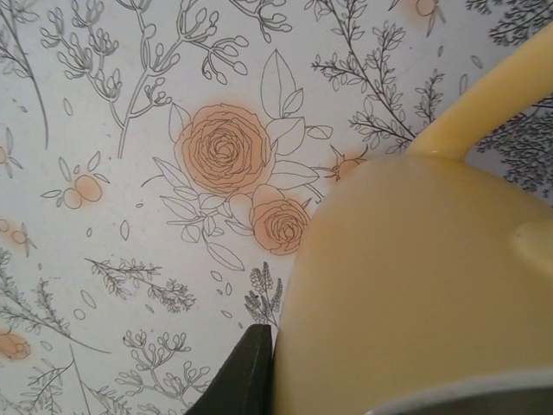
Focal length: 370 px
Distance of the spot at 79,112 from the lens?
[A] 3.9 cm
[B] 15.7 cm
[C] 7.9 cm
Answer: B
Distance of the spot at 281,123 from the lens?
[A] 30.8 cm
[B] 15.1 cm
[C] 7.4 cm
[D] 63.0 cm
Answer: B
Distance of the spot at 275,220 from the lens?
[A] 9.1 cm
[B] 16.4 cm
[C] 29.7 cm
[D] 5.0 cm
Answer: B
